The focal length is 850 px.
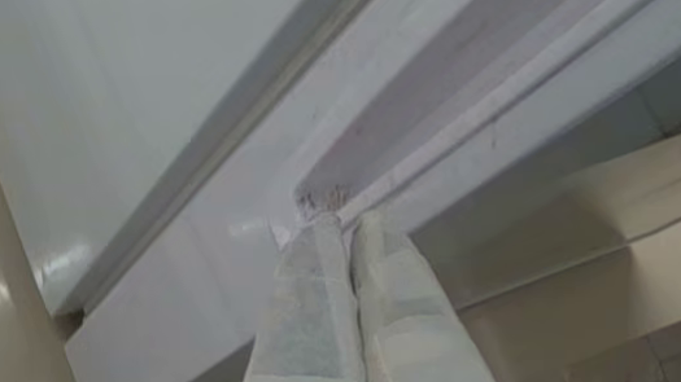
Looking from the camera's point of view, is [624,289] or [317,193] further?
[624,289]

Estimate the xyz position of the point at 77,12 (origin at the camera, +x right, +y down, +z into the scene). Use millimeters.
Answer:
(-76, -51, 244)

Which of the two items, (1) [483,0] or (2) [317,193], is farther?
(2) [317,193]

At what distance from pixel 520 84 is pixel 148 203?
0.425 ft

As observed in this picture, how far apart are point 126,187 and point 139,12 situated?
5.1cm

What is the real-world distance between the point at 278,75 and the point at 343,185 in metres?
0.03

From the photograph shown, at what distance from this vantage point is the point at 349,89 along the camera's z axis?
0.16 meters

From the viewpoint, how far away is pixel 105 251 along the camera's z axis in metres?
0.27

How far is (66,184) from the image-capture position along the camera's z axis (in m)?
0.28

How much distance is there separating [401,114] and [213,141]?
6.5cm

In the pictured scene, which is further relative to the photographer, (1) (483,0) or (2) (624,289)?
(2) (624,289)

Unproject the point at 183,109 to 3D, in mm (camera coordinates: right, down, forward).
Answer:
(-38, -19, 206)

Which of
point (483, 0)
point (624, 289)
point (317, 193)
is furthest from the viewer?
point (624, 289)

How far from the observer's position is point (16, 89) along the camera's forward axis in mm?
298

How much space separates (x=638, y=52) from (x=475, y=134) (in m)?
0.03

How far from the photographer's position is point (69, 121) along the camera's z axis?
0.27 meters

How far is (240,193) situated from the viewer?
0.650 ft

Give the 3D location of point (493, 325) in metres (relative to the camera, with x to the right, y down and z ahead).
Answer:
(0.083, 0.075, 0.465)

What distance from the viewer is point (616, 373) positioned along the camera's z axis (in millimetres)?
1890

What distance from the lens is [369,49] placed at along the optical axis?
15.7 cm

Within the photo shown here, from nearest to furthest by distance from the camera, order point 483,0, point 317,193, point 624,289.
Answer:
point 483,0, point 317,193, point 624,289

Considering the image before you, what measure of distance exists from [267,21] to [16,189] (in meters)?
0.19

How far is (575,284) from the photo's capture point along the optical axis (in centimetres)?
51.6
